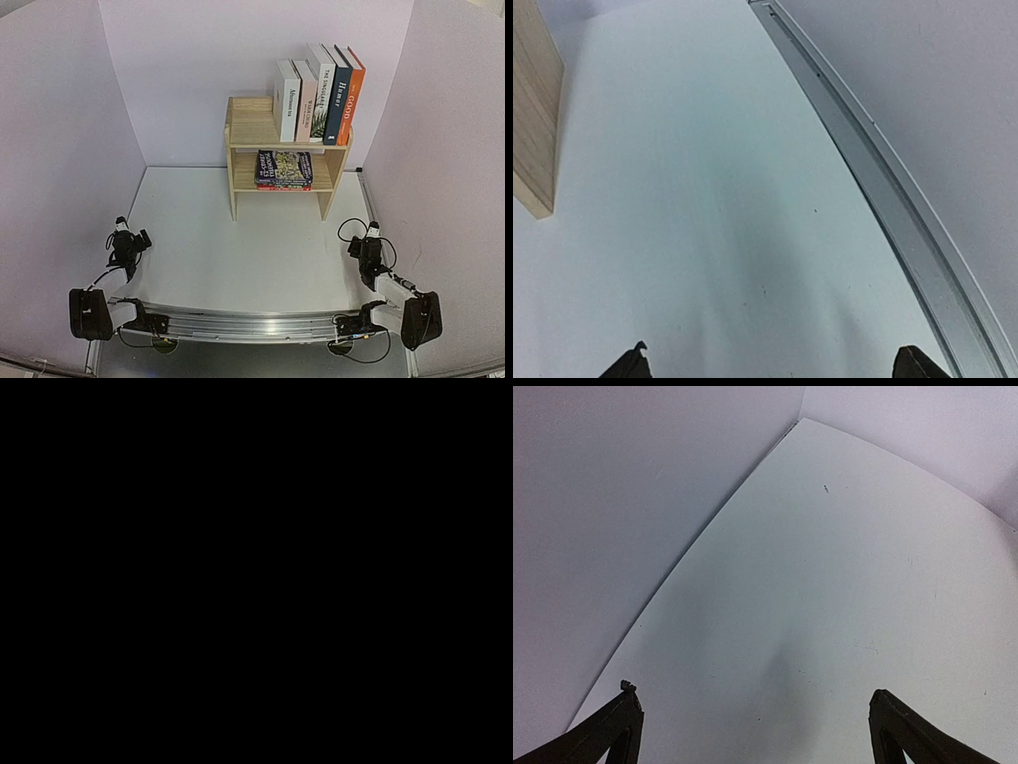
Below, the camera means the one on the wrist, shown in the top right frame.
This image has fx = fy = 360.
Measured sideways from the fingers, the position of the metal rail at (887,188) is 3.2in to the right.
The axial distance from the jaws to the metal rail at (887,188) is 6.1in.
